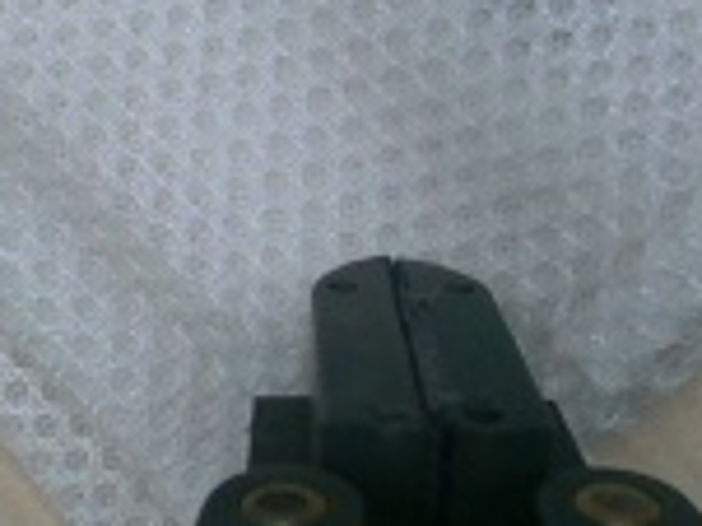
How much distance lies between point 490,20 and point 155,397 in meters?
0.056

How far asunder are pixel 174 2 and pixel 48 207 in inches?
1.08

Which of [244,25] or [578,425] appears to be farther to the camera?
[244,25]

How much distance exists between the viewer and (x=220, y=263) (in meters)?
0.097

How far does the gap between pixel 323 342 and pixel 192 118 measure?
0.035 m

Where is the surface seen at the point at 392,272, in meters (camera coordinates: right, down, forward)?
(0.004, 0.001, 0.095)

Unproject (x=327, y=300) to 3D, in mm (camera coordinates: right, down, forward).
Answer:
(-2, 3, 89)

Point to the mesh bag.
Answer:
(346, 48)

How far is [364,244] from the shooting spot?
3.87 inches

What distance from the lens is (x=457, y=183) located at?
98mm

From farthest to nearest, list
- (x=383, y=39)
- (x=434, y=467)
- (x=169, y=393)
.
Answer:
(x=383, y=39) > (x=169, y=393) > (x=434, y=467)

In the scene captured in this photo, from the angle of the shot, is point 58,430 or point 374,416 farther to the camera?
point 58,430

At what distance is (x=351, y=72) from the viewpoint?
4.26 inches

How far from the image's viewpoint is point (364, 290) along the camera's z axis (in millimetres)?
90

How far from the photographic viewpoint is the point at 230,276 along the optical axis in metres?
0.097

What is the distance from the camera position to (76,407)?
0.098m

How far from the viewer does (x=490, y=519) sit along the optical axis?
7.2cm

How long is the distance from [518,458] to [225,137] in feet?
0.156
